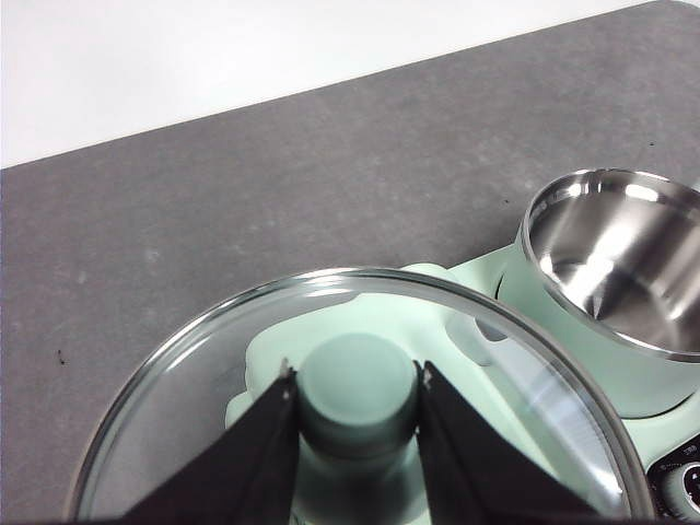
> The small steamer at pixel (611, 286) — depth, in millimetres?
394 mm
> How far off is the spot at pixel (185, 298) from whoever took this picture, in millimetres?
455 mm
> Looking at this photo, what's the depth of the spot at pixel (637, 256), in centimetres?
38.5 cm
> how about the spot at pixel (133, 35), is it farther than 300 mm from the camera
Yes
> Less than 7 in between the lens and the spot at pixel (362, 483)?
Yes
